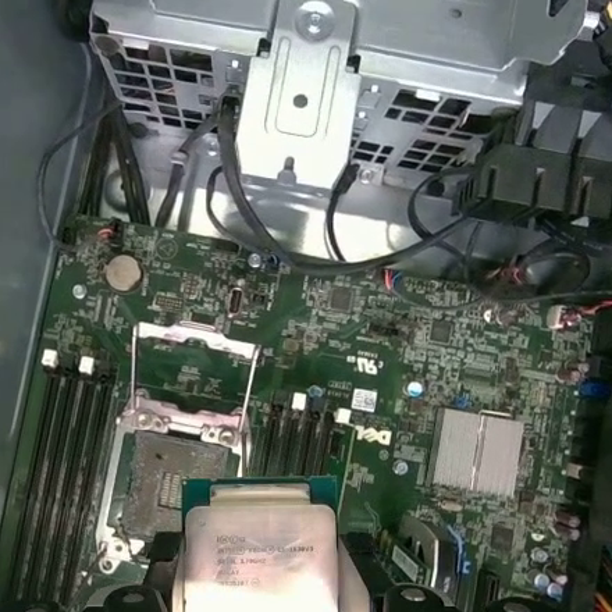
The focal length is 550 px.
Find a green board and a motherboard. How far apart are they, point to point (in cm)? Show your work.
Green board: at (342, 344), depth: about 30.9 cm
Motherboard: at (192, 360), depth: about 31.0 cm
Offset across the image: about 8.4 cm
Depth offset = 31.0 - 30.9 = 0.1 cm
Distance = sqrt(offset across the image^2 + depth offset^2) = sqrt(8.4^2 + 0.1^2) = 8.4 cm
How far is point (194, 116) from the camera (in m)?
0.307
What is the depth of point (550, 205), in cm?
23.7
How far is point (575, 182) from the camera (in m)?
0.238
